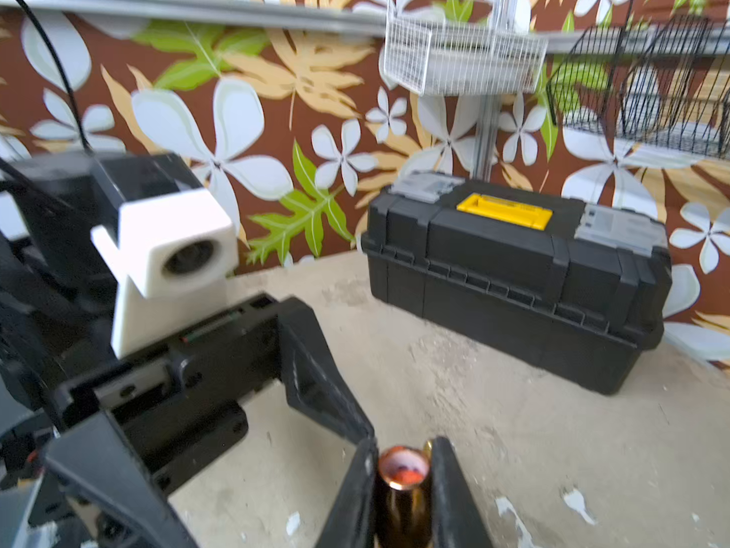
Input: Compute the depth of pixel (359, 361) in camera coordinates.
Output: Its depth is about 484 mm.
Input: Compute the depth of pixel (238, 311) in camera coordinates.
Output: Its depth is about 201 mm.
Input: Compute the depth of pixel (56, 249) in camera coordinates.
Output: Its depth is about 192 mm.
Input: Compute the depth of pixel (267, 466) in camera coordinates.
Output: Its depth is about 372 mm.
Input: Compute the depth of pixel (81, 318) in camera coordinates.
Output: Its depth is about 224 mm.
Input: Compute the depth of pixel (76, 258) in camera coordinates.
Output: Its depth is about 196 mm.
